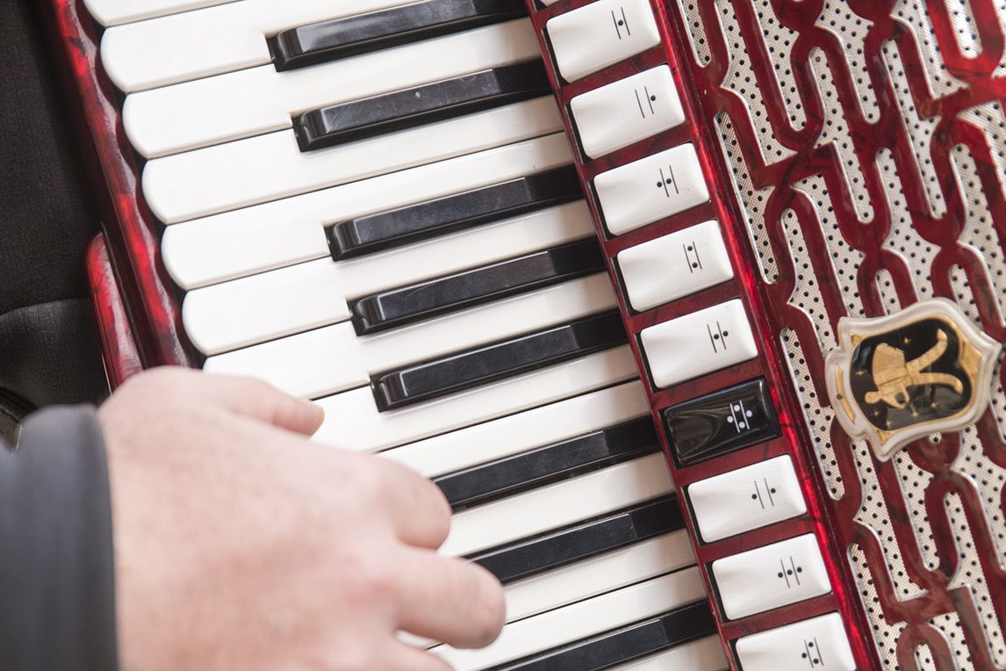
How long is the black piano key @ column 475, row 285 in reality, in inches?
2.8
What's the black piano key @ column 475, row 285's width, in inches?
0.4
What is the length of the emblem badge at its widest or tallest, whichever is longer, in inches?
1.8
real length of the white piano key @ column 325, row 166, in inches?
4.6
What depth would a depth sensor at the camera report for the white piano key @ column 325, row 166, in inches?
15.2
